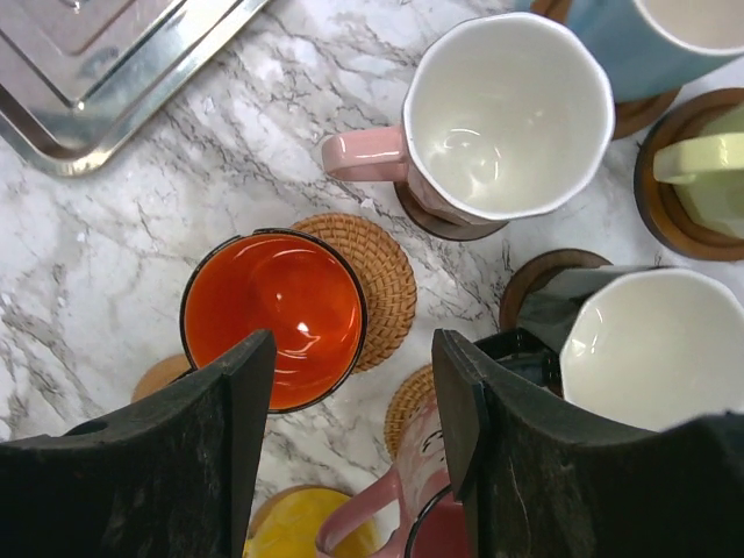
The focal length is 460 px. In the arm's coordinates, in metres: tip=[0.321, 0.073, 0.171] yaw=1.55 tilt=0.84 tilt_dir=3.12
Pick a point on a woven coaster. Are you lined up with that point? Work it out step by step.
Woven coaster: pixel (367, 273)
Going straight down, the gripper lands at: (358, 312)
Offset right in the picture ≈ 0.005 m
Offset up in the picture ≈ 0.017 m
Picture right, in the arm's axes = (cos(yaw), sin(yaw)) = (cos(1.55), sin(1.55)) = (0.021, 1.000)
Picture up, in the arm's axes = (-sin(yaw), cos(yaw)) = (-1.000, 0.021)
Move = offset right × picture right + offset up × picture up = 0.005 × (0.021, 1.000) + 0.017 × (-1.000, 0.021) = (-0.017, 0.005) m
New position = tip + move = (0.321, 0.073) + (-0.017, 0.005) = (0.304, 0.078) m
Distance to move = √((-0.017)² + 0.005²) = 0.018 m
Lined up (within 0.02 m)? 0.018 < 0.02, so yes
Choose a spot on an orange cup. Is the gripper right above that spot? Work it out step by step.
Orange cup: pixel (273, 319)
Going straight down, the gripper lands at: (358, 312)
Offset right in the picture ≈ -0.053 m
Offset up in the picture ≈ -0.009 m
Picture right, in the arm's axes = (cos(yaw), sin(yaw)) = (cos(1.55), sin(1.55)) = (0.021, 1.000)
Picture up, in the arm's axes = (-sin(yaw), cos(yaw)) = (-1.000, 0.021)
Move = offset right × picture right + offset up × picture up = -0.053 × (0.021, 1.000) + (-0.009) × (-1.000, 0.021) = (0.008, -0.053) m
New position = tip + move = (0.321, 0.073) + (0.008, -0.053) = (0.329, 0.020) m
Distance to move = √(0.008² + (-0.053)²) = 0.054 m
Lined up (within 0.02 m)? 0.054 ≥ 0.02, so no
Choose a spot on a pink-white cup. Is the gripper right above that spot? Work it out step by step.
Pink-white cup: pixel (506, 111)
Going straight down, the gripper lands at: (358, 312)
Offset right in the picture ≈ 0.078 m
Offset up in the picture ≈ 0.103 m
Picture right, in the arm's axes = (cos(yaw), sin(yaw)) = (cos(1.55), sin(1.55)) = (0.021, 1.000)
Picture up, in the arm's axes = (-sin(yaw), cos(yaw)) = (-1.000, 0.021)
Move = offset right × picture right + offset up × picture up = 0.078 × (0.021, 1.000) + 0.103 × (-1.000, 0.021) = (-0.101, 0.080) m
New position = tip + move = (0.321, 0.073) + (-0.101, 0.080) = (0.220, 0.153) m
Distance to move = √((-0.101)² + 0.080²) = 0.129 m
Lined up (within 0.02 m)? 0.129 ≥ 0.02, so no
